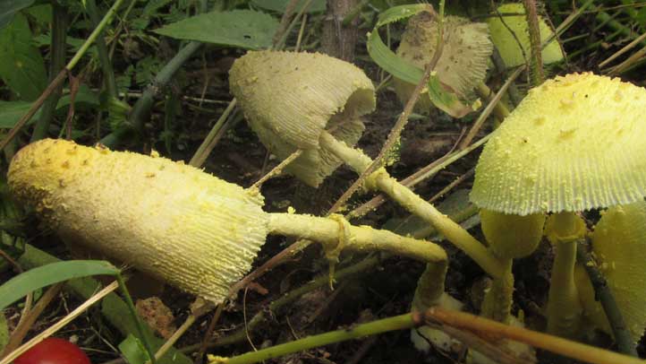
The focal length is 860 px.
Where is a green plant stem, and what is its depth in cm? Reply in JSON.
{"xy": [259, 357], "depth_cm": 17.9}
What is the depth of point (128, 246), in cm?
16.5
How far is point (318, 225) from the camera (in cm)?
18.6
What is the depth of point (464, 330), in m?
0.158
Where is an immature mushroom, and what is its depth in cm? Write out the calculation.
Location: (180, 218)
Opposite edges: (8, 178), (445, 272)
Size in the image = sqrt((445 - 8)^2 + (272 - 178)^2) = 447 px
Physical size: about 8.7 cm
Depth = focal length * physical size / size in the image = 860 * 8.7 / 447 = 16.7 cm
